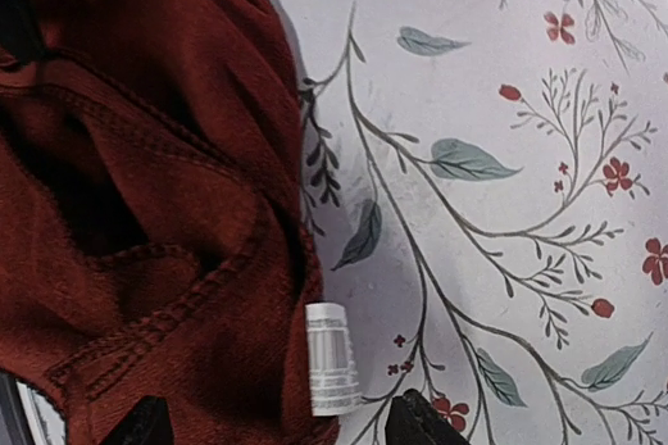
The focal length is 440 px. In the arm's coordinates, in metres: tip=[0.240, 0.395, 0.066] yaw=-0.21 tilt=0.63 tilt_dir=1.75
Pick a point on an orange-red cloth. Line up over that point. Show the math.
Orange-red cloth: pixel (171, 263)
Spot straight below the gripper: (289, 401)
Error right in the picture ~ -0.037 m
Error up in the picture ~ 0.036 m
Picture right, in the arm's axes = (cos(yaw), sin(yaw)) = (cos(-0.21), sin(-0.21)) = (0.978, -0.208)
Picture up, in the arm's axes = (-sin(yaw), cos(yaw)) = (0.208, 0.978)
Move = error right * picture right + error up * picture up = -0.037 * (0.978, -0.208) + 0.036 * (0.208, 0.978) = (-0.029, 0.043) m
Target = tip + move = (0.240, 0.395) + (-0.029, 0.043) = (0.211, 0.438) m
Length of the move = sqrt((-0.029)**2 + 0.043**2) = 0.052 m
Lined up already (within 0.02 m)? 0.052 >= 0.02, so no
